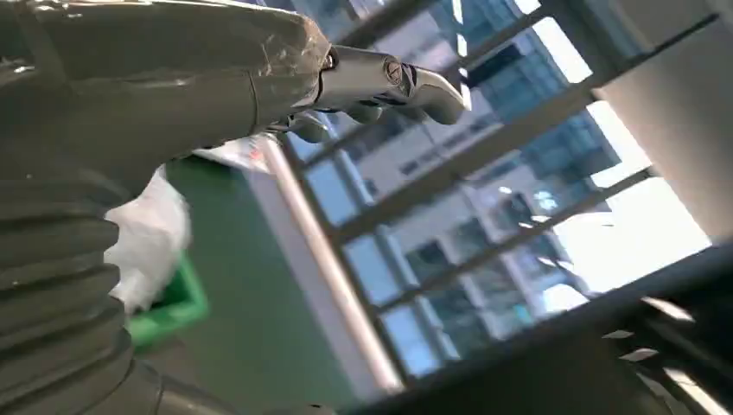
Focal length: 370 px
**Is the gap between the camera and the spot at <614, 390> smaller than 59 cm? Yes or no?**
yes

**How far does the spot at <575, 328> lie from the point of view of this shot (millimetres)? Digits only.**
271

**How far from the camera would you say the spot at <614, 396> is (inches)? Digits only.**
10.3

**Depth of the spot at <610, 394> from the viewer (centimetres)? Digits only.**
26.3

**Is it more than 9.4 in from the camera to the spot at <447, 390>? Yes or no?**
yes

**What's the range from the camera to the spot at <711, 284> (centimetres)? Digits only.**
24.8

